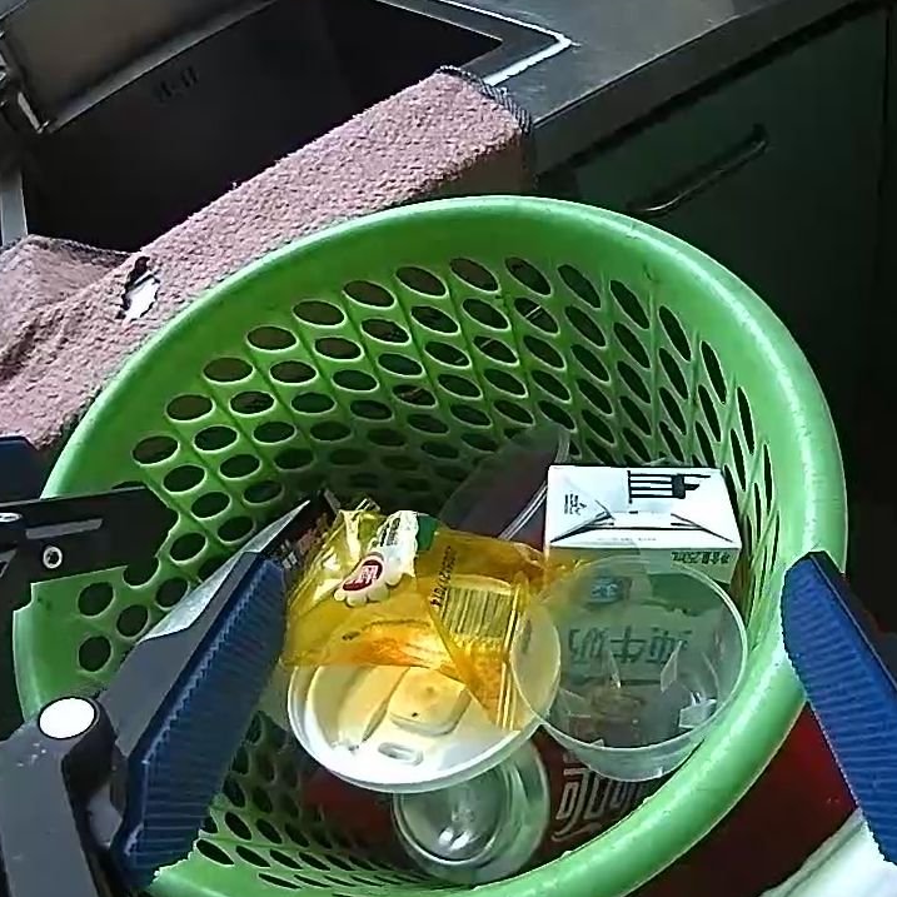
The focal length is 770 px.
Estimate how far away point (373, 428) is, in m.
0.364
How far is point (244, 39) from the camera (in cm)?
65.3
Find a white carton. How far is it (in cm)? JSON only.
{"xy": [636, 504], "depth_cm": 25.6}
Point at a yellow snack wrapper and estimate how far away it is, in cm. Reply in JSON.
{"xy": [405, 584], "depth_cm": 21.2}
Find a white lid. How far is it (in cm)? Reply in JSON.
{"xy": [392, 718], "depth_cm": 23.8}
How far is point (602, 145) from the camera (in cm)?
43.7
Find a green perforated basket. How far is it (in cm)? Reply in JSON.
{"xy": [432, 223], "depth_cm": 30.4}
